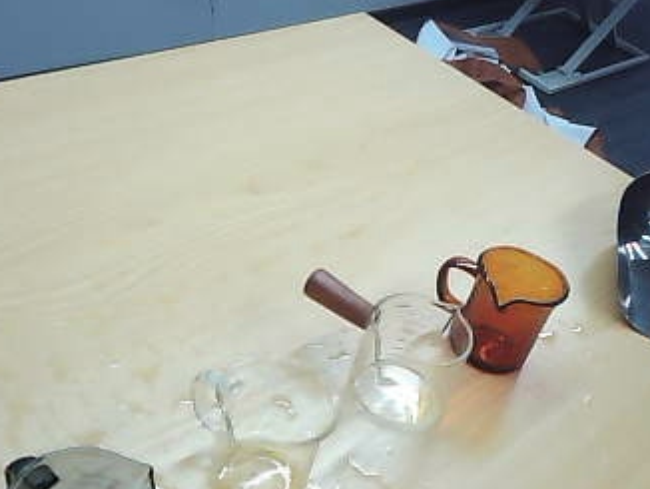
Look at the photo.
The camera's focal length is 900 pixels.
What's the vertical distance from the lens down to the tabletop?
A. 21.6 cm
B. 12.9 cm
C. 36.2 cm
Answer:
C
